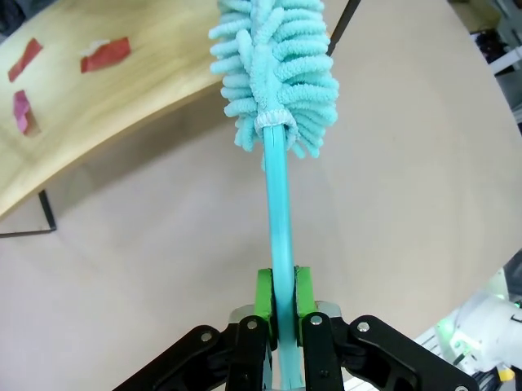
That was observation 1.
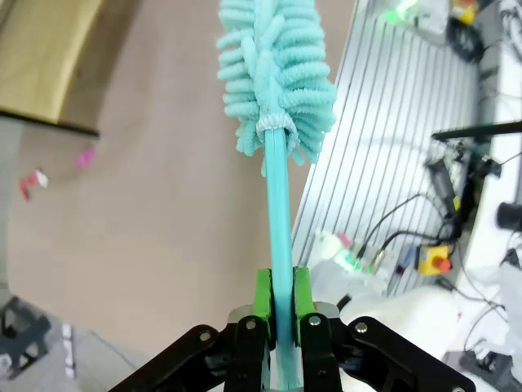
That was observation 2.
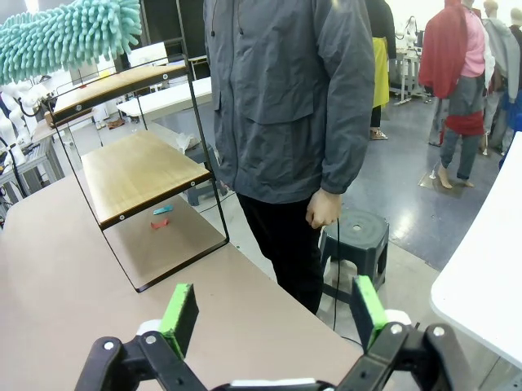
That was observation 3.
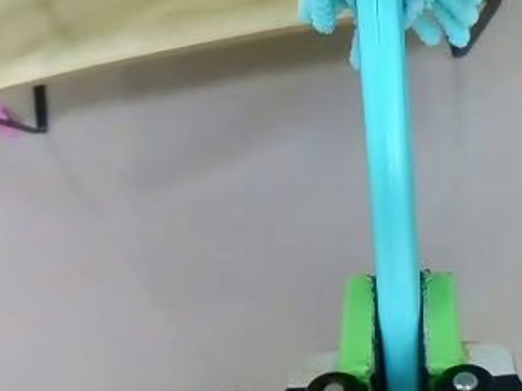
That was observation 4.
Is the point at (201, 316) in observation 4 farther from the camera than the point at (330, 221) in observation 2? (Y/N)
N
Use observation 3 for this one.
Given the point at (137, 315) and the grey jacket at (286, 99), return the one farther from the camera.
grey jacket at (286, 99)
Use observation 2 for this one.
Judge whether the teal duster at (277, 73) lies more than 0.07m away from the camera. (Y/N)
Y
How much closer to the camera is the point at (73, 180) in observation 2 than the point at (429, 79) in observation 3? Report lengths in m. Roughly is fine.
1.28
